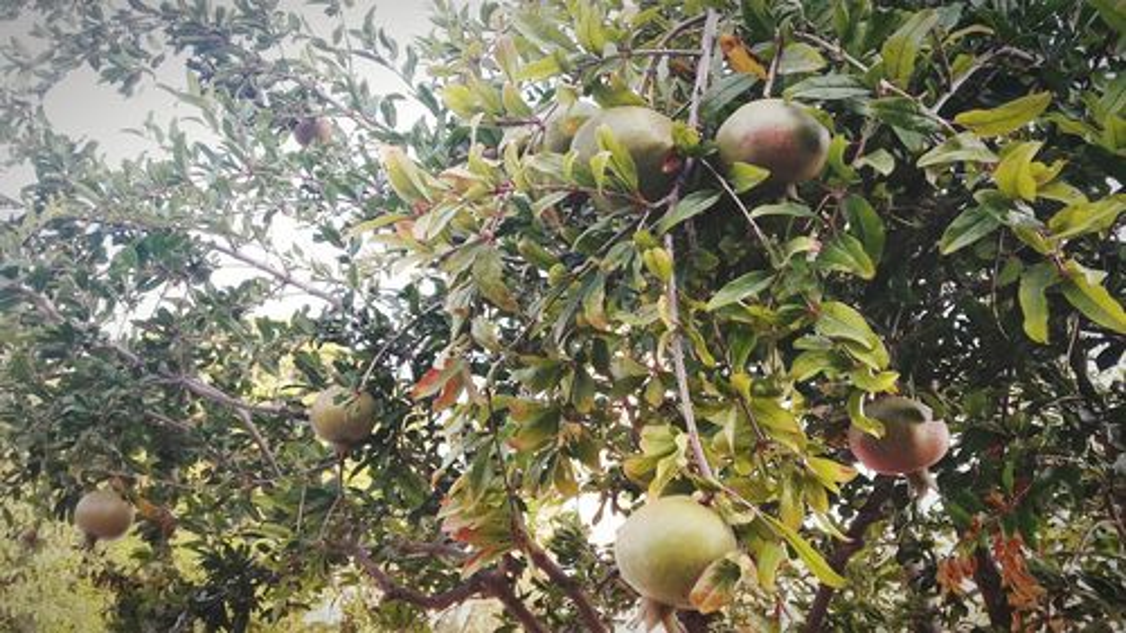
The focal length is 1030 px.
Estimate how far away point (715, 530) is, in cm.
56.1
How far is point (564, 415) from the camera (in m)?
0.784
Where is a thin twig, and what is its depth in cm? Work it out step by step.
Location: (669, 248)
Edge pixels: (701, 474), (710, 10)
Apparent size = sqrt((710 - 701)^2 + (474 - 10)^2) = 464 px
Physical size ≈ 28.3 cm
Distance = focal length * physical size / apparent size = 1030 * 28.3 / 464 = 62.8 cm
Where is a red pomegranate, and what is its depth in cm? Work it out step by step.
Location: (901, 438)
Edge pixels: (850, 442), (949, 433)
Apparent size = sqrt((949 - 850)^2 + (442 - 433)^2) = 99 px
Physical size ≈ 8.7 cm
Distance = focal length * physical size / apparent size = 1030 * 8.7 / 99 = 90.5 cm
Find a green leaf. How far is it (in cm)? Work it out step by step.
Location: (1005, 116)
Edge pixels: (955, 122), (1050, 102)
Apparent size = sqrt((1050 - 955)^2 + (122 - 102)^2) = 97 px
Physical size ≈ 6.1 cm
Distance = focal length * physical size / apparent size = 1030 * 6.1 / 97 = 64.8 cm
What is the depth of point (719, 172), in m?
0.706
